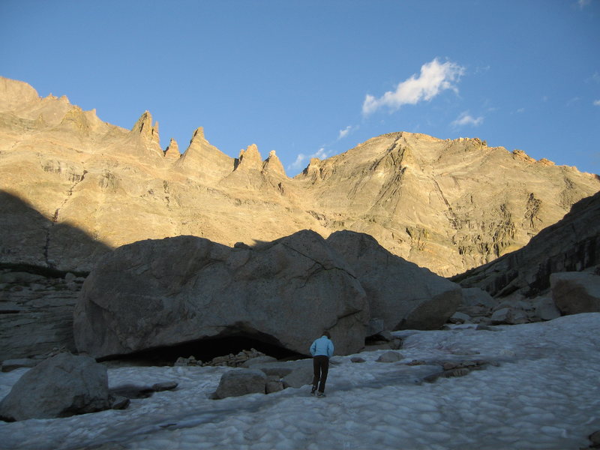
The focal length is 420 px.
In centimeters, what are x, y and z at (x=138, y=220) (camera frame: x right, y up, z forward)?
(-2822, 85, 7369)

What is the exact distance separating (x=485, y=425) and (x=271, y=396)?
438 centimetres

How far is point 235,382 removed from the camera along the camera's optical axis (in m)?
9.63

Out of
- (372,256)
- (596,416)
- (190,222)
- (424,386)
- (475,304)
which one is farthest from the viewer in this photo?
(190,222)

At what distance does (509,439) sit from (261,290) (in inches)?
382

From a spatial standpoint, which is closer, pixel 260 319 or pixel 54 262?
pixel 260 319

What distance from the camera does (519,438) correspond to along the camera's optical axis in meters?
6.75

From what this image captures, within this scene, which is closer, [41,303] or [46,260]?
[41,303]

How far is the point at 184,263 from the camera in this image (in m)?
15.5

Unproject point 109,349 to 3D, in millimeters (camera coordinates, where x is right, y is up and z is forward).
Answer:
(-6364, -4138, 14070)

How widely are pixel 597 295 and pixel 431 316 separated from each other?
6999 millimetres

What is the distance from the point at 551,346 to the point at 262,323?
9417 millimetres

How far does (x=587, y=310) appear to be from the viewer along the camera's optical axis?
18.3 m

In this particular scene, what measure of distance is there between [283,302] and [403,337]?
18.2 ft

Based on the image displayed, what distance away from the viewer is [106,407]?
8.84m

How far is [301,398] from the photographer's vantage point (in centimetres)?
912

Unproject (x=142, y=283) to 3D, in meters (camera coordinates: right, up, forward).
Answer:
(-5.54, -2.04, 14.80)

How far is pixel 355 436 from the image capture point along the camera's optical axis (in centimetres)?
706

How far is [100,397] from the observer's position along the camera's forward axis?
880 centimetres

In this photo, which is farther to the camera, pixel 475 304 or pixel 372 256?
pixel 475 304

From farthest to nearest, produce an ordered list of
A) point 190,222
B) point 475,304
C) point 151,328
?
point 190,222, point 475,304, point 151,328

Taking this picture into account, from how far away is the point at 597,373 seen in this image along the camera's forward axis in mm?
10492

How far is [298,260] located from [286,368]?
15.9 feet
